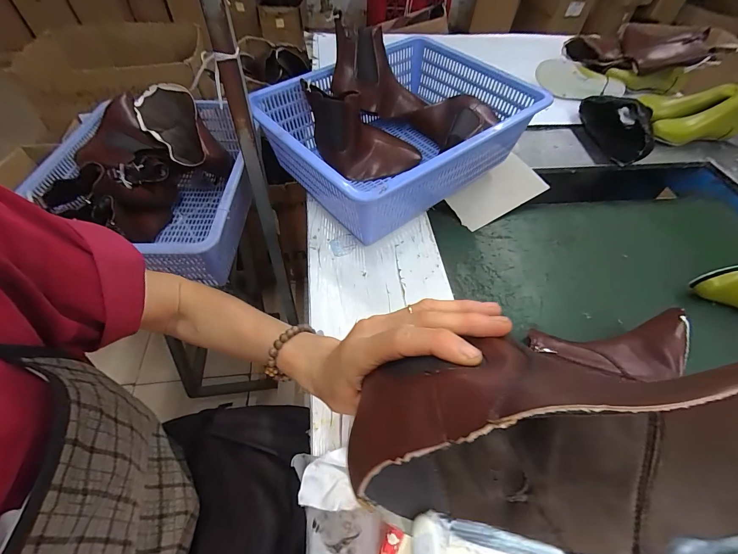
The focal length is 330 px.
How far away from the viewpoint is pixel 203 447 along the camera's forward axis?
0.391m

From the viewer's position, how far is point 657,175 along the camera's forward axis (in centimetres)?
99.6

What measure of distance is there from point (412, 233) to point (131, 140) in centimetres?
61.5

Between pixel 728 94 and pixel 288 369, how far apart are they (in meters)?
1.202

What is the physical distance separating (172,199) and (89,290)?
552 mm

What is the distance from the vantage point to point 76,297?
253mm

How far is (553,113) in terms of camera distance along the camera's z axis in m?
0.902

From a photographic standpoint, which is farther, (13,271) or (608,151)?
(608,151)

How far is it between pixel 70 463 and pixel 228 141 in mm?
789

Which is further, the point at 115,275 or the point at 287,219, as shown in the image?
the point at 287,219

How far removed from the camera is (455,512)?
0.626ft

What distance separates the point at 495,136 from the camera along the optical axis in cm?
56.4

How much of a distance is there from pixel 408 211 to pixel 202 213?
487mm

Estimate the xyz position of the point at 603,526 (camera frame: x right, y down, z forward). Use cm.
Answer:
(12.7, 13.5, 17.8)

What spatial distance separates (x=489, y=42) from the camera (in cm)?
120.3

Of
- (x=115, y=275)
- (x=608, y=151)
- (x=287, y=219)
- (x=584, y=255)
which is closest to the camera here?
(x=115, y=275)

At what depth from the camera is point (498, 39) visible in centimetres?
120.7

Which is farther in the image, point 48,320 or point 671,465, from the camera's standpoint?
point 48,320

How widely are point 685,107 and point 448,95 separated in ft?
2.113

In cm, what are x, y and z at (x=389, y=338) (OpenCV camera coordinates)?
(1.3, 3.8, 20.2)

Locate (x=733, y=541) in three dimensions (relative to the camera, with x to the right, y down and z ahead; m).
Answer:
(0.179, 0.130, 0.162)

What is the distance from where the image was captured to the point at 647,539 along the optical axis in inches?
6.71

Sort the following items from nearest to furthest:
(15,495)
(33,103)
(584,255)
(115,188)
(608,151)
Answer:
1. (15,495)
2. (115,188)
3. (584,255)
4. (608,151)
5. (33,103)
